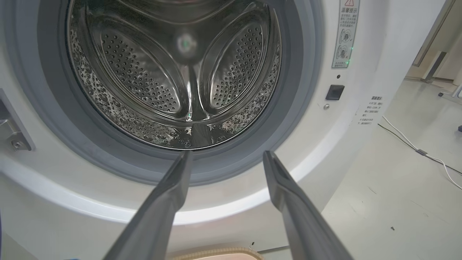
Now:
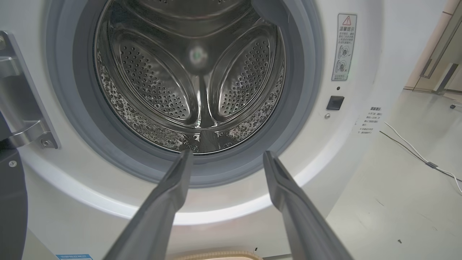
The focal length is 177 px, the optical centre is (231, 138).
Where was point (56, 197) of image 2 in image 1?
[36, 203]
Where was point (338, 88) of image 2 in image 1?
[338, 76]
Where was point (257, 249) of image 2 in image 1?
[253, 244]
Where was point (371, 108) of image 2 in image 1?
[372, 97]
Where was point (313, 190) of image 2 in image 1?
[310, 184]
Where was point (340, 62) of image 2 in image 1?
[341, 48]
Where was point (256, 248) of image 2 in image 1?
[253, 243]
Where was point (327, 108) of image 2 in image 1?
[327, 98]
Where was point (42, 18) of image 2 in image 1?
out of view
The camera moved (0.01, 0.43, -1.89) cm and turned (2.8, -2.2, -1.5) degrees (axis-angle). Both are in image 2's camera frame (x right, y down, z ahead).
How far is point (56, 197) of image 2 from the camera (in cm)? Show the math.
Match in image 1: (36, 203)
Lens distortion: too large to triangulate
Estimated depth ≈ 24.9 cm
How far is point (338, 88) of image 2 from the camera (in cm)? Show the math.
Match in image 1: (338, 76)
Lens distortion: small
Without the rotation = (338, 76) rotated by (-2.8, 2.2, 1.5) degrees = (347, 87)
Shift in x = 347 − 338 = 9 px, too small to triangulate
Estimated depth ≈ 23.2 cm
